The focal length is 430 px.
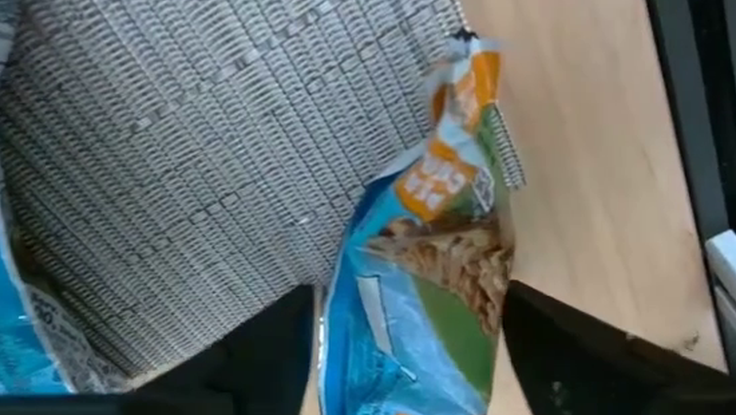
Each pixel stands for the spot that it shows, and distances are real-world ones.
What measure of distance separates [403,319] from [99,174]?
0.064m

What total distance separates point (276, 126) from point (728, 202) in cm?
9.7

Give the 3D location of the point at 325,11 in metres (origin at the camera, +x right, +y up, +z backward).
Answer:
(-0.007, 0.033, -0.074)

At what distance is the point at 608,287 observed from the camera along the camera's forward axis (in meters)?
0.097

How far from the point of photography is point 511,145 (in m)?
0.083

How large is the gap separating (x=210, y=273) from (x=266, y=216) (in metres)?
0.019

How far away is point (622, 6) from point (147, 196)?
93 millimetres

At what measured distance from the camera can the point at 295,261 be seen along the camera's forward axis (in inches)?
3.69

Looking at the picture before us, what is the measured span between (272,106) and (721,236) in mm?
101

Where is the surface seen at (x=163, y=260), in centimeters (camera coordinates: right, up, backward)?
(-4.3, -1.1, -9.1)

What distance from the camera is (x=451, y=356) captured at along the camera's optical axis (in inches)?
3.22

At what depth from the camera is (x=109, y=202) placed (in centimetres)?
8.5

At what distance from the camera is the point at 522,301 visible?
0.093 meters

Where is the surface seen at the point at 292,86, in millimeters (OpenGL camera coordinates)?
(-14, 22, -79)

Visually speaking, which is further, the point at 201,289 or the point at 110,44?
the point at 201,289

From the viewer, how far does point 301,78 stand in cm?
7.8

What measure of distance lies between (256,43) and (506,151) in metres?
0.050

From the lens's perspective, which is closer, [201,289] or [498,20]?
[498,20]

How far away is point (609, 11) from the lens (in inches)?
2.91

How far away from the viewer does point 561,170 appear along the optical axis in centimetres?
8.6
